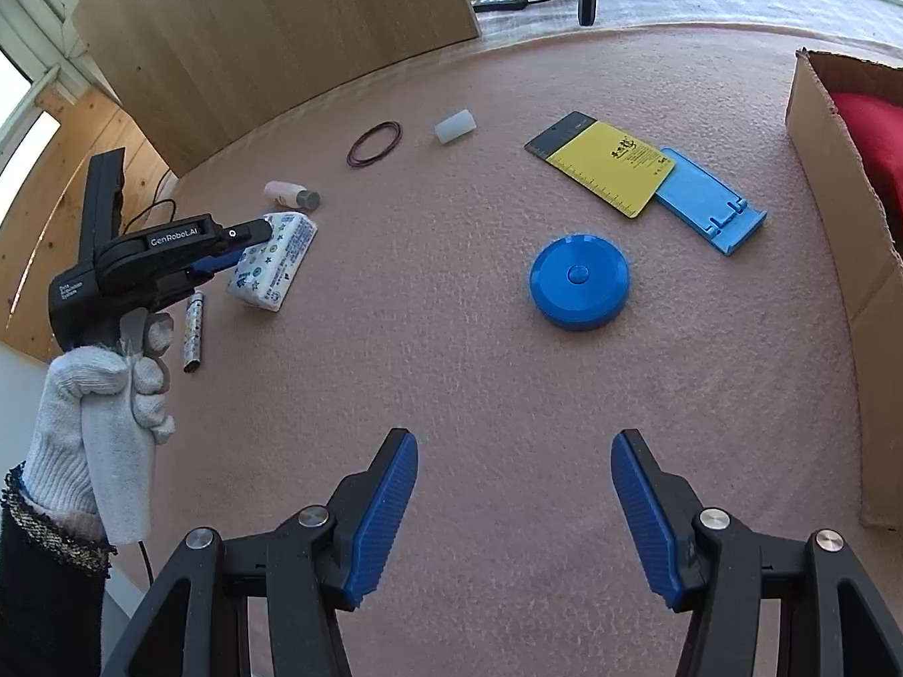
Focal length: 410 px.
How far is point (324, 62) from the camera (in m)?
0.368
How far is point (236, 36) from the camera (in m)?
0.314
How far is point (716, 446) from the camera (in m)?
0.163
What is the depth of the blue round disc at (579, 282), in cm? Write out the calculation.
True span ~ 4.9 cm
Opposite edges: (530, 282), (629, 282)
Span in pixels = 629 - 530 = 99 px
Depth = focal length * true span / span in pixels = 410 * 4.9 / 99 = 20.3 cm
